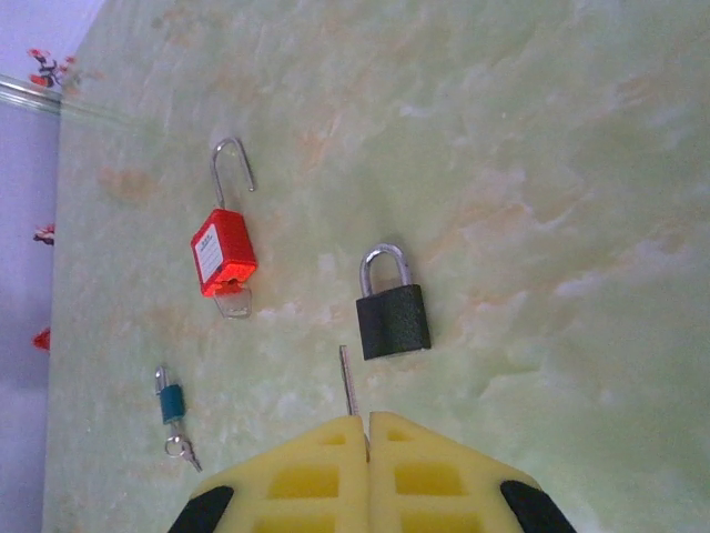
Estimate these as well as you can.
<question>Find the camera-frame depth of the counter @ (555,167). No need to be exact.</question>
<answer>about 15 cm</answer>
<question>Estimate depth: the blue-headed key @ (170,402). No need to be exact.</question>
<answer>about 32 cm</answer>
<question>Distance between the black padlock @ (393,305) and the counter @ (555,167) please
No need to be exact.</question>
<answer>about 8 cm</answer>
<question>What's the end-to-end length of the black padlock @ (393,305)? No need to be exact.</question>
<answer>about 5 cm</answer>
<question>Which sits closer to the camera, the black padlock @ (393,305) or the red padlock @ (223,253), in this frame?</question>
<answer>the black padlock</answer>
